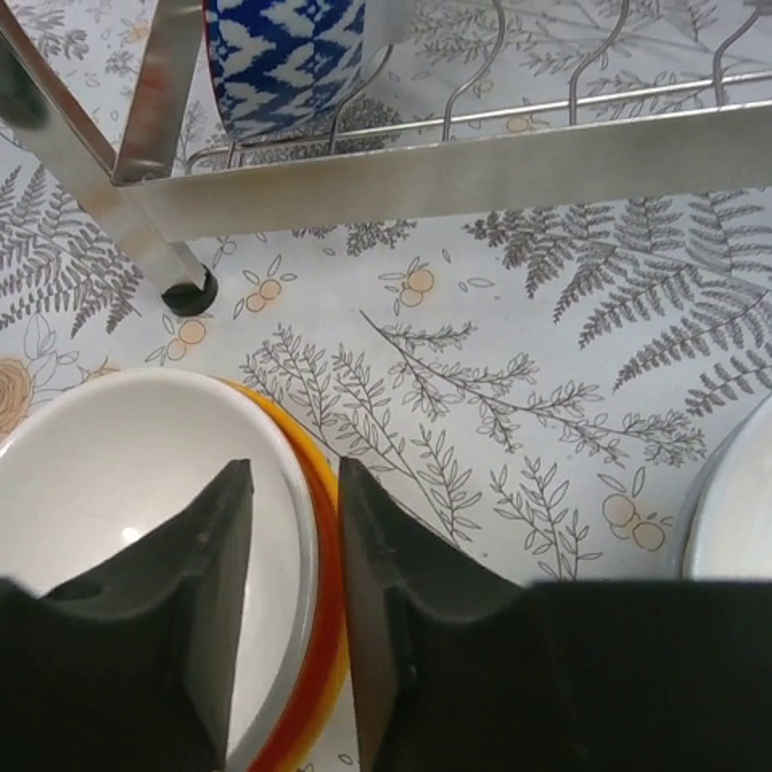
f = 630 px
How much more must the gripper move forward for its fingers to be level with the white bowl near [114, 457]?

Roughly 29 mm.

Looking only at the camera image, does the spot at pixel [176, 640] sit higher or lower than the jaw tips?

Lower.

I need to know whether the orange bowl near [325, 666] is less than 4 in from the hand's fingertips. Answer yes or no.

Yes.

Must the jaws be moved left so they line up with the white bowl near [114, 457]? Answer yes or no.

Yes.

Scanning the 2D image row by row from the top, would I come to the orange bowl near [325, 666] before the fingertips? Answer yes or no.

No.

